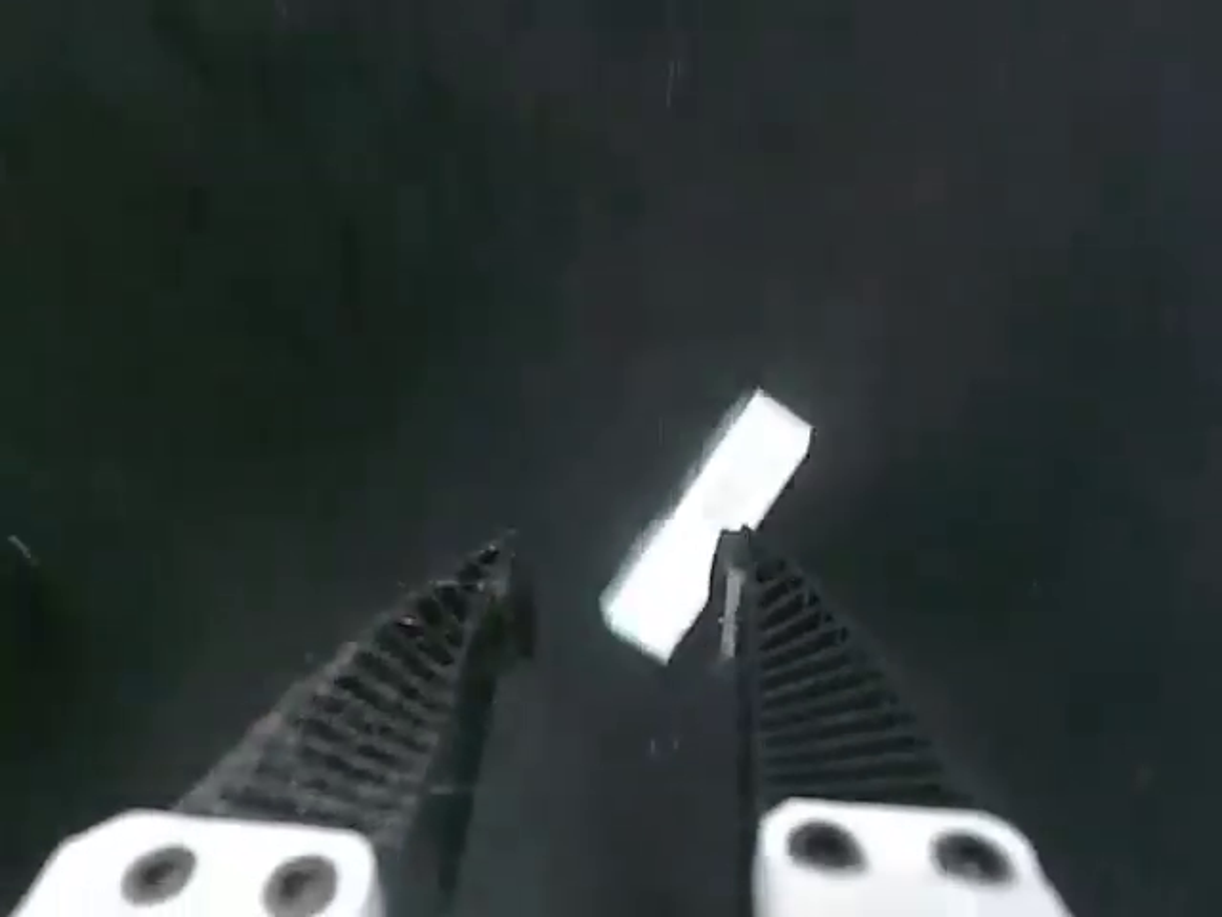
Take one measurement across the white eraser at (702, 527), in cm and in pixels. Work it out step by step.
Real span ≈ 6.6 cm
Edge pixels: (625, 641), (785, 406)
Span in the image = √((785 - 625)² + (641 - 406)²) = 284 px
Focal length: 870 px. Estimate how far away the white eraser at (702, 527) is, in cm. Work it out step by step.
Depth = focal length × real span / span in the image = 870 × 6.6 / 284 = 20.2 cm
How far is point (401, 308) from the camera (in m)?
0.20
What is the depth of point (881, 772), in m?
0.09
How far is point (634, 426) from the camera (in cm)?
20.1
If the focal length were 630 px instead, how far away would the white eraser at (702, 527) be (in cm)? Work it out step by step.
Depth = focal length × real span / span in the image = 630 × 6.6 / 284 = 14.6 cm
